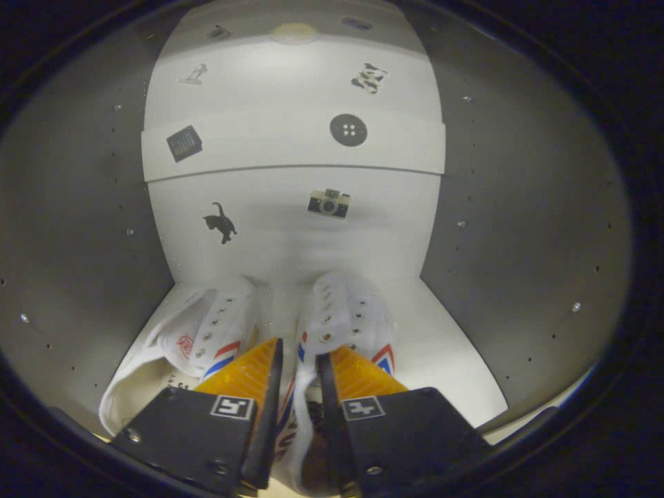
[INFO] depth reading for the shelf at pixel (292, 149): 205 mm
[INFO] depth reading for the spot at pixel (218, 382): 78 mm
[INFO] depth reading for the back wall at pixel (292, 229): 246 mm
